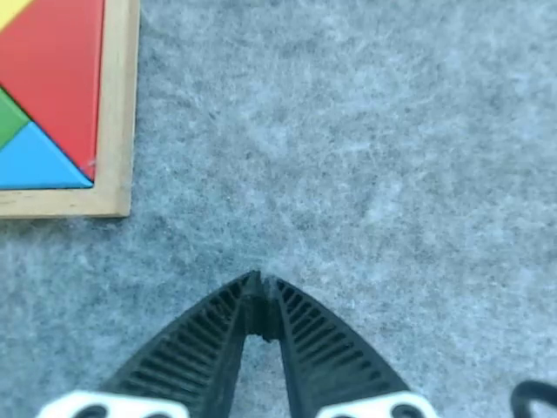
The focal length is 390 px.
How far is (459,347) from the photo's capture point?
0.127 meters

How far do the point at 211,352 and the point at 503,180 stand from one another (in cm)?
10.8

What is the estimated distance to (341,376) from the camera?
0.085m

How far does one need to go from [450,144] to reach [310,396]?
96mm

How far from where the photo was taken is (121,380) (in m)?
0.083

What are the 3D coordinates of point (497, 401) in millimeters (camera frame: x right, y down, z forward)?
(66, 60, 124)

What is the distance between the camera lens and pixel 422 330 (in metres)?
0.129

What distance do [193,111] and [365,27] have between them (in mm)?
70

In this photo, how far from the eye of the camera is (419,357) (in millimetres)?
128

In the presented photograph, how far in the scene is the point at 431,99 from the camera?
0.138 m

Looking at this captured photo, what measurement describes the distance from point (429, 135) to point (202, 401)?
0.108 m

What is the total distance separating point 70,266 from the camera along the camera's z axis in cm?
14.0

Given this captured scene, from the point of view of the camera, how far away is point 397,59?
5.58 inches

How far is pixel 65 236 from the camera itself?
14.2 cm

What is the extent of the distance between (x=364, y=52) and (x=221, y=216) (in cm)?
7.9

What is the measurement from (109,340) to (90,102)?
0.084 m

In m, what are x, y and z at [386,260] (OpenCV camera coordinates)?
(0.033, 0.017, 0.133)

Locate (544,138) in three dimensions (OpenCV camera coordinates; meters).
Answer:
(0.087, -0.024, 0.133)
